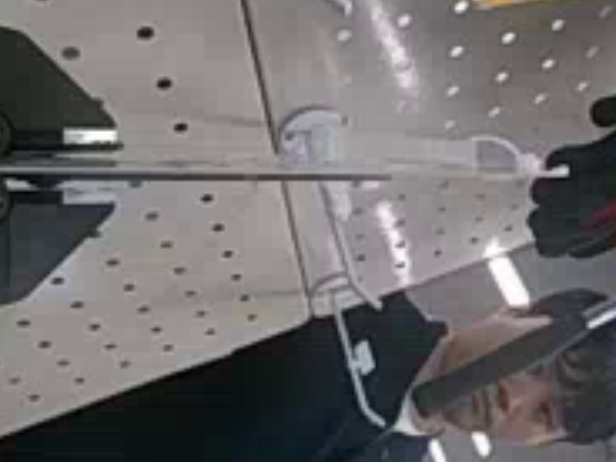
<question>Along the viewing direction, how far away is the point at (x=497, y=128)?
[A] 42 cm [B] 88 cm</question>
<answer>A</answer>
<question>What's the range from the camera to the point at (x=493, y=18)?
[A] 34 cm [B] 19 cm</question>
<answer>A</answer>
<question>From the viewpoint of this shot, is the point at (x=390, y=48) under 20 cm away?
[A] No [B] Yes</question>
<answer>A</answer>
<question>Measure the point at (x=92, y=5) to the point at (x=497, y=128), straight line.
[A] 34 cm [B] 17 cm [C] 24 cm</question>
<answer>C</answer>
